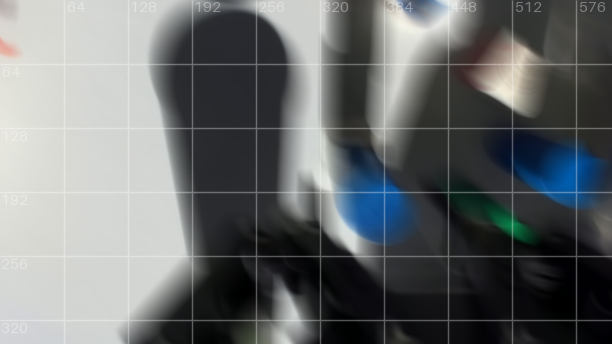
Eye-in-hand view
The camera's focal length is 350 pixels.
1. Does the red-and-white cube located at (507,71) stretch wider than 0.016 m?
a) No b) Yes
b
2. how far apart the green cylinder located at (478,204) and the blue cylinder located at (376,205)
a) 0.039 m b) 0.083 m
b
